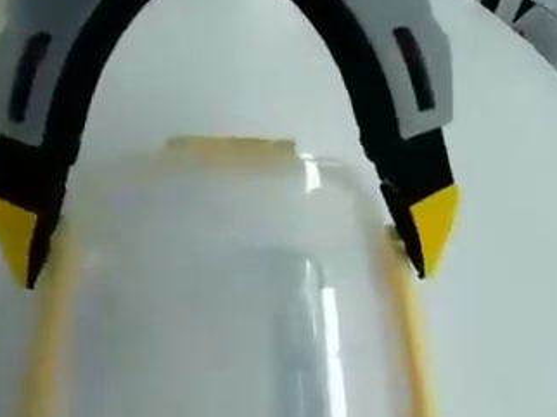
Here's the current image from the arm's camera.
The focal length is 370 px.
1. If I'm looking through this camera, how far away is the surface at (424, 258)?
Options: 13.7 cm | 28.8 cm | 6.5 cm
13.7 cm
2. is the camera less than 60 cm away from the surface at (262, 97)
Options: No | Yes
Yes
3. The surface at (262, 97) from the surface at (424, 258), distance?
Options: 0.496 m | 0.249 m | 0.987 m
0.249 m
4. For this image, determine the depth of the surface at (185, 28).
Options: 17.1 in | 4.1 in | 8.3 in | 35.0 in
17.1 in
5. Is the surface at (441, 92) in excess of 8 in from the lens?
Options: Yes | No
No
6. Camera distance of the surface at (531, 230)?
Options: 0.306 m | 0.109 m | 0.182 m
0.306 m
